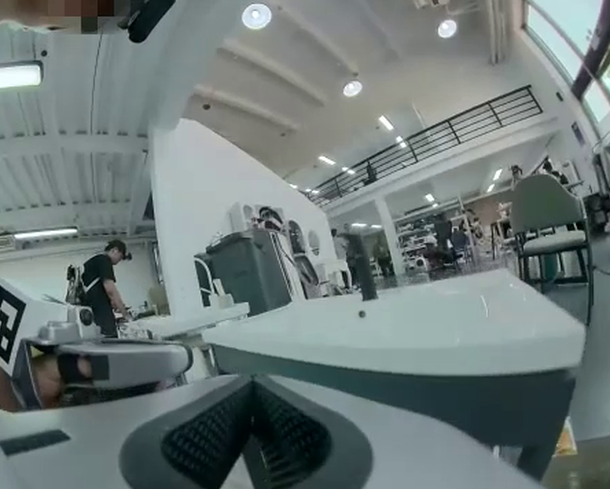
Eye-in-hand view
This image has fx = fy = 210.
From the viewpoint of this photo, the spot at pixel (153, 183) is 5.1 feet away.
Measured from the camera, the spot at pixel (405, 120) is 21.0 feet away.
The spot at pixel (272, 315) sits 2.1 feet from the camera.
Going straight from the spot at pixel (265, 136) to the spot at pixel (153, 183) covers 20.2 feet.
